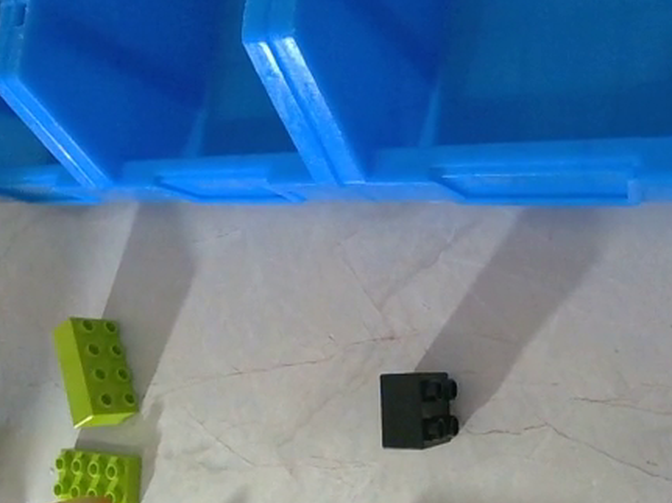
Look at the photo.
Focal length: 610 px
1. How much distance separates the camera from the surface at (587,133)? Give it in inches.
Looks like 10.1 in.
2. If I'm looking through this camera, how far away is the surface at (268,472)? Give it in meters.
The surface at (268,472) sits about 0.319 m away.
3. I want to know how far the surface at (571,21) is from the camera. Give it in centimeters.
26.8 cm from the camera.
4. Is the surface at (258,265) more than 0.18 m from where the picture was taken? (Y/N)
Y
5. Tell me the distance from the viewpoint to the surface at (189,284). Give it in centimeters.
Looks like 37.1 cm.
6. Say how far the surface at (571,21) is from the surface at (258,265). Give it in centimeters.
~19.8 cm
